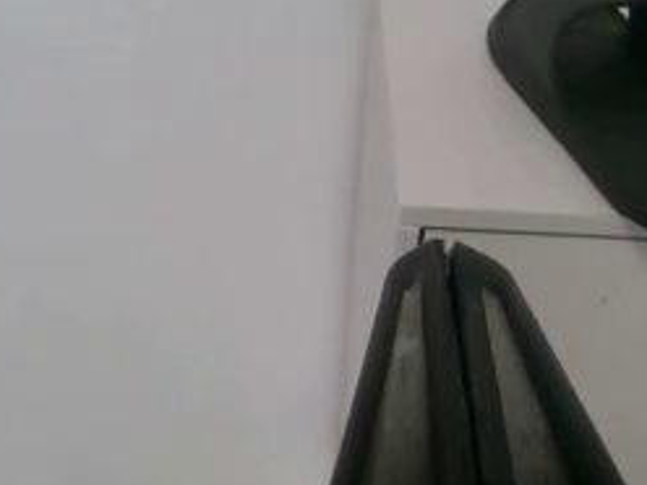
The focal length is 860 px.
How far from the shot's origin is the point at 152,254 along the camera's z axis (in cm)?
74.7

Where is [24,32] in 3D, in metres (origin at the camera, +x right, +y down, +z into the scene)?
(-0.219, -0.153, 0.639)

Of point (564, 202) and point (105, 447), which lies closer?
point (564, 202)

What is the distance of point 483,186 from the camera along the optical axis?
359 mm

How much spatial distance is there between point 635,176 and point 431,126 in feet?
0.315

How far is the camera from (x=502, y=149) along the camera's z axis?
0.386 metres

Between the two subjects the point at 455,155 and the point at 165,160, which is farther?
the point at 165,160

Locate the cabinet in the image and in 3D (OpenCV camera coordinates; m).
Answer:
[643,376], at (0.162, 0.068, 0.415)

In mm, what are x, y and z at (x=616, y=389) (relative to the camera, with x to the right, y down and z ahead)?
(150, 76, 421)

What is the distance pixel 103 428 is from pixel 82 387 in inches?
2.46

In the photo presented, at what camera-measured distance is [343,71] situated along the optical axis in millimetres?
652

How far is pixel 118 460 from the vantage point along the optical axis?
903 mm

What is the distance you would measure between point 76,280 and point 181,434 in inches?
8.47

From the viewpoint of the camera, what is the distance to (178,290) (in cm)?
76.9

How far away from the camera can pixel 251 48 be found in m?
0.645

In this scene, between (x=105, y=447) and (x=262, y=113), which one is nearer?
(x=262, y=113)

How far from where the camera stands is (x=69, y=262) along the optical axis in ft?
2.463

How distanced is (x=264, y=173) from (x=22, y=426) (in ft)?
1.306
